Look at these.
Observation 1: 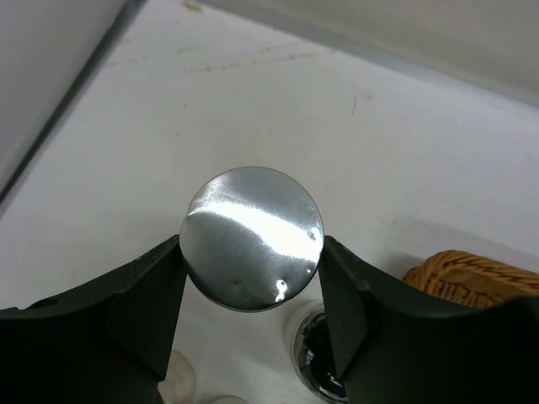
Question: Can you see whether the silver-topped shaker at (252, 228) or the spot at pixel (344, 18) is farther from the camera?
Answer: the spot at pixel (344, 18)

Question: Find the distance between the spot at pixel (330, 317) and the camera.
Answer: approximately 12.4 centimeters

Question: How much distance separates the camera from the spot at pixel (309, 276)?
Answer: approximately 12.8 centimeters

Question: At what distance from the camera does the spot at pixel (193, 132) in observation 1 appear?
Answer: approximately 36.3 centimeters

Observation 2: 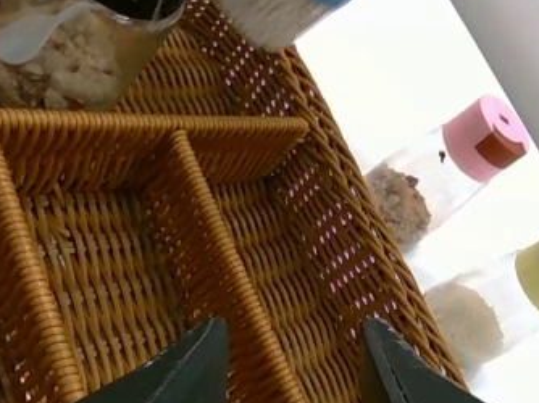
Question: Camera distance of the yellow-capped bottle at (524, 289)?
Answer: approximately 36.3 centimeters

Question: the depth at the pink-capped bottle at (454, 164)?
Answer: approximately 39.4 centimeters

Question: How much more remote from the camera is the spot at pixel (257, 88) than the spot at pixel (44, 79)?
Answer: approximately 9.6 centimeters

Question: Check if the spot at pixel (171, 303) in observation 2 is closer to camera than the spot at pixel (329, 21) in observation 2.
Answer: yes

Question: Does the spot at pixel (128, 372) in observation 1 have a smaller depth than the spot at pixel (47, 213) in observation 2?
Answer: yes

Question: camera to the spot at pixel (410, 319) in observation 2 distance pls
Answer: approximately 31.3 centimeters

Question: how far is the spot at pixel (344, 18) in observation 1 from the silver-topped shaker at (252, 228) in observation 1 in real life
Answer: approximately 36.5 centimeters

